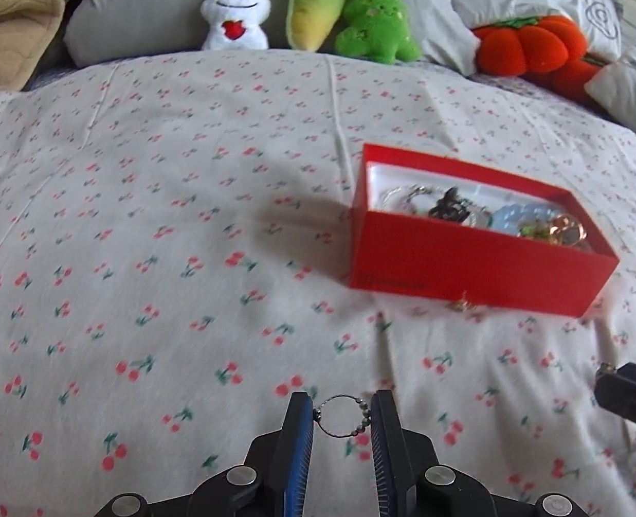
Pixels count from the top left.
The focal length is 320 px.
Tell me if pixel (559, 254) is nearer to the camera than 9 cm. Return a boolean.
False
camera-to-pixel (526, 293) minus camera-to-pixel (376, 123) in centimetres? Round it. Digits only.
-20
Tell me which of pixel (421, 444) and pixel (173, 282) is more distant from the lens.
pixel (173, 282)
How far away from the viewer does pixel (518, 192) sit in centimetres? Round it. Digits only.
28
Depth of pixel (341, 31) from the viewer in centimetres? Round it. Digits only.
65
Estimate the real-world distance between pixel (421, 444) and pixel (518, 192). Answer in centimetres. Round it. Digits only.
26
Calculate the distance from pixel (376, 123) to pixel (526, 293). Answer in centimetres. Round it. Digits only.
28
